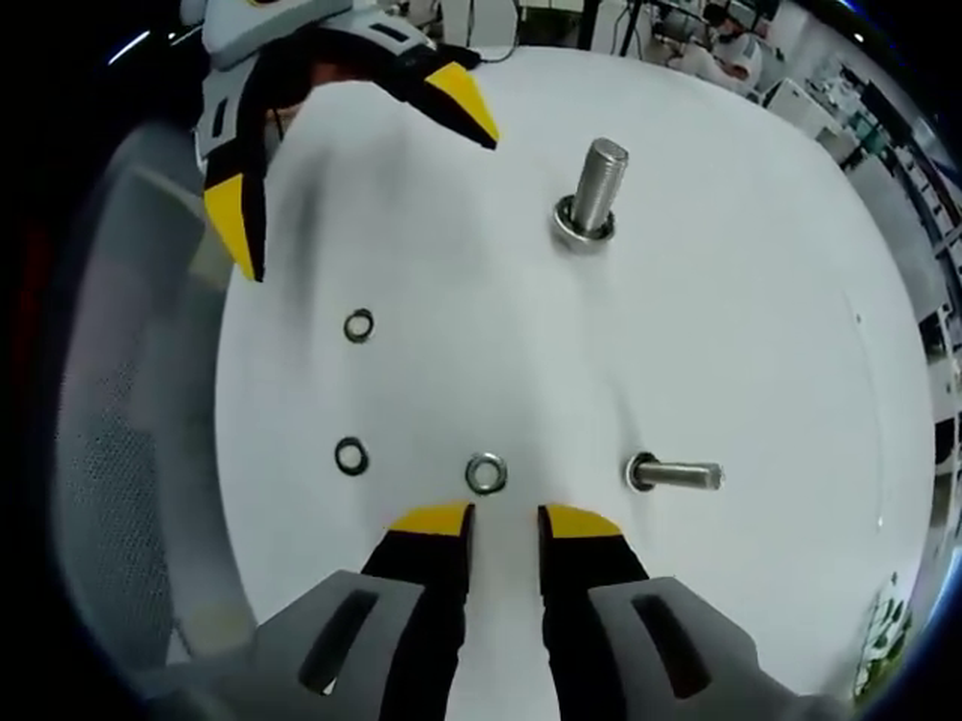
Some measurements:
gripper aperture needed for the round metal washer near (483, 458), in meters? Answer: 0.019m.
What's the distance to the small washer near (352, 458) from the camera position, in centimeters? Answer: 13.9cm.
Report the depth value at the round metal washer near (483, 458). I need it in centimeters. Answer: 13.9cm.
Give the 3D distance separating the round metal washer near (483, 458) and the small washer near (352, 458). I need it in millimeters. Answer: 63mm.
